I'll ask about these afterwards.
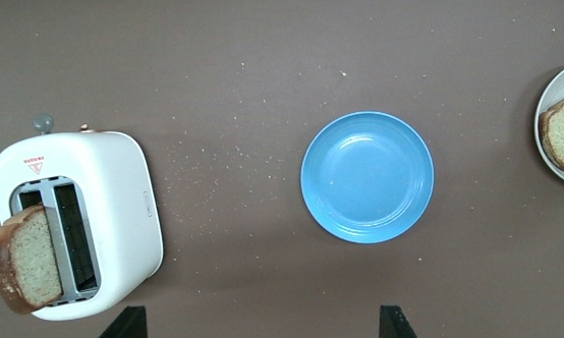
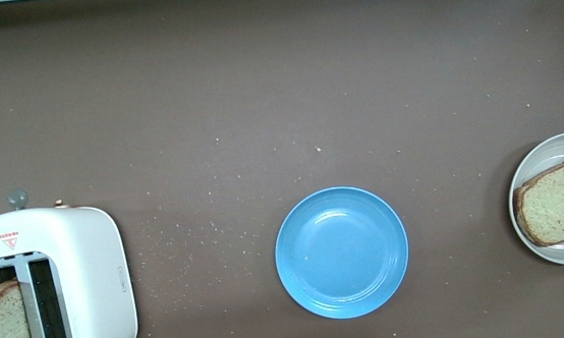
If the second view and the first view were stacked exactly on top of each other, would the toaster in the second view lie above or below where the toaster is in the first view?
below

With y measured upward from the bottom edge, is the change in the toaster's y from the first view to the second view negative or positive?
negative

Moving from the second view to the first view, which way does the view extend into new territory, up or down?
down

